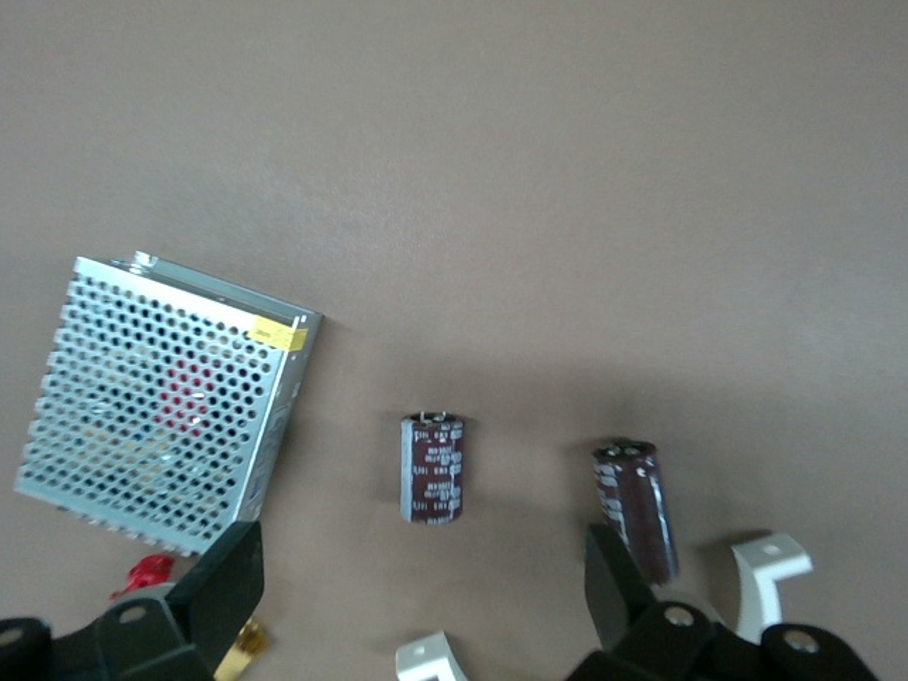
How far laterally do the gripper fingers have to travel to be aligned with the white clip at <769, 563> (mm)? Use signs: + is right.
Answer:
+152
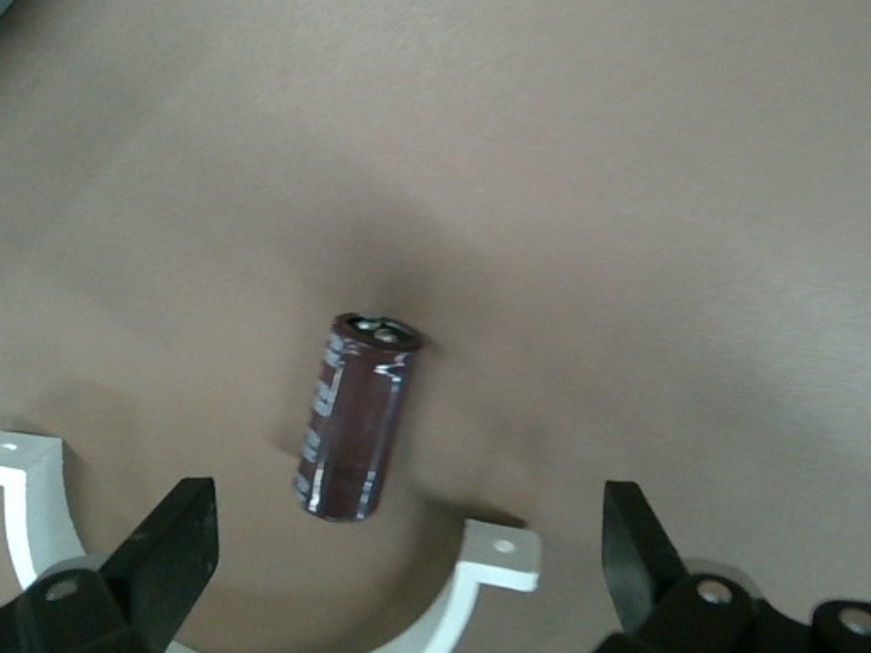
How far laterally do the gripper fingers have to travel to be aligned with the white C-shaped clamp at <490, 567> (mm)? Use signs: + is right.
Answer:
+23
